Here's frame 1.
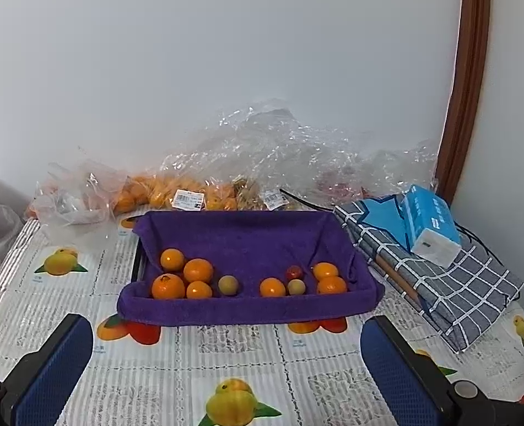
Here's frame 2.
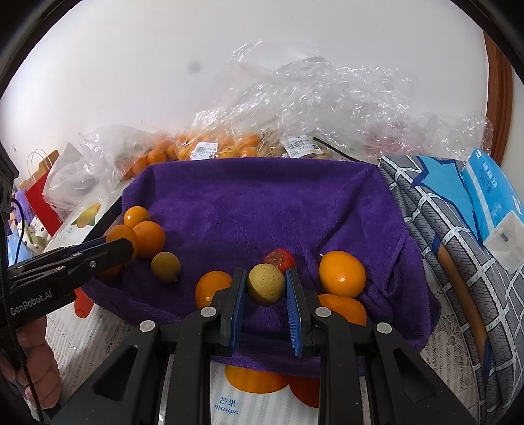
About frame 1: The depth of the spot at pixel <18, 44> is 48.1 cm.
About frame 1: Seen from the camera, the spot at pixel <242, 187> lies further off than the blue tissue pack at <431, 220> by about 12.8 cm.
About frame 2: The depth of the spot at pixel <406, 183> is 16.1 cm.
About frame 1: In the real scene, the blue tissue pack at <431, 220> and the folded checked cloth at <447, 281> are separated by 10.7 cm, point to point.
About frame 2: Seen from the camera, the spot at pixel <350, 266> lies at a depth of 12.4 cm.
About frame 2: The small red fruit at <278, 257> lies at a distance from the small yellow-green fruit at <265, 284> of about 4.1 cm.
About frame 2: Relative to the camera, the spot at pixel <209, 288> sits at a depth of 12.5 cm.
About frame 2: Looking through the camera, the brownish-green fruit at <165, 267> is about 15.0 cm away.
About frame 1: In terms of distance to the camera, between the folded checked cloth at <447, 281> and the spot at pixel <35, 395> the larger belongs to the folded checked cloth at <447, 281>.
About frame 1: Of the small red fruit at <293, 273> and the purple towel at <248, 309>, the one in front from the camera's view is the purple towel.
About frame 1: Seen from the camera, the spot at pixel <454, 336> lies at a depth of 38.9 cm.
